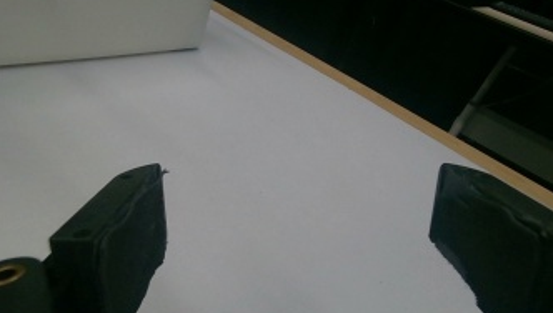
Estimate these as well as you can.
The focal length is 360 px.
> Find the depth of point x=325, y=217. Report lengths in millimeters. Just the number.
273
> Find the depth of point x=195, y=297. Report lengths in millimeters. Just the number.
191
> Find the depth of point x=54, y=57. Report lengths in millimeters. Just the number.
327
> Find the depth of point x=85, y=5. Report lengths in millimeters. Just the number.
319
